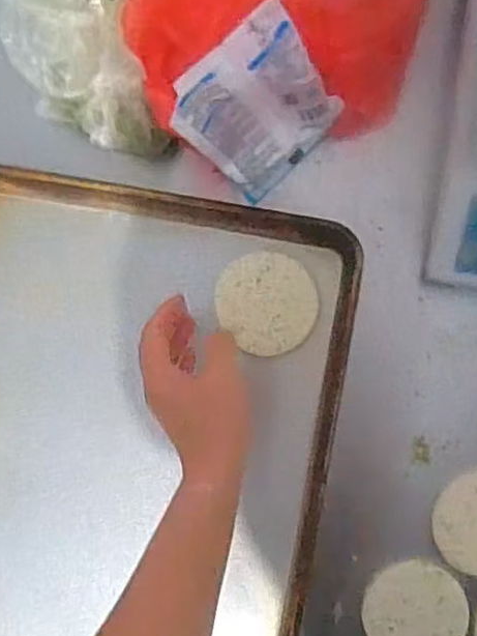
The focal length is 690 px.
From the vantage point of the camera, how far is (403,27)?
0.608 metres

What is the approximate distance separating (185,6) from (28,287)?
306mm

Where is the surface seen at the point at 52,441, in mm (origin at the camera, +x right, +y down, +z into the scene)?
(-195, 132, 747)

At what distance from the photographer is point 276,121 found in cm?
61.8

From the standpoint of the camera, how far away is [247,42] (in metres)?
0.539

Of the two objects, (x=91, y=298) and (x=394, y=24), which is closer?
(x=394, y=24)

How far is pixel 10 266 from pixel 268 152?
277 millimetres

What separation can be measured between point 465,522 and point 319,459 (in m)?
0.147

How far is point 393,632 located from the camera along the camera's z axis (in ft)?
2.004

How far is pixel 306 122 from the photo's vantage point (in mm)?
627

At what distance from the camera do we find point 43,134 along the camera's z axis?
0.758 meters

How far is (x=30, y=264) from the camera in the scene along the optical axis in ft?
2.338

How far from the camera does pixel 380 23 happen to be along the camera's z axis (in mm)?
589

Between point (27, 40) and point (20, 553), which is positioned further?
point (20, 553)

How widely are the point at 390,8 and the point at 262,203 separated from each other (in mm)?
199

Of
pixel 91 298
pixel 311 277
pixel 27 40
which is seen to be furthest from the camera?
pixel 91 298

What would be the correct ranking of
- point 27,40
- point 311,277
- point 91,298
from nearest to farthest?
point 27,40, point 311,277, point 91,298

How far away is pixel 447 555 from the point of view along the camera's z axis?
614mm

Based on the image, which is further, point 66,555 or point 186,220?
point 66,555

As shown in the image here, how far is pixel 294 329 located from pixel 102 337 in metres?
0.211

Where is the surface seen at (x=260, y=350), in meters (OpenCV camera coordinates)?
(0.022, 0.031, 0.649)

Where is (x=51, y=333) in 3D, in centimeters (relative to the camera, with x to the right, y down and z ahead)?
(-18.9, 1.7, 73.0)

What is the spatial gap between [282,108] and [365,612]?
0.459 metres
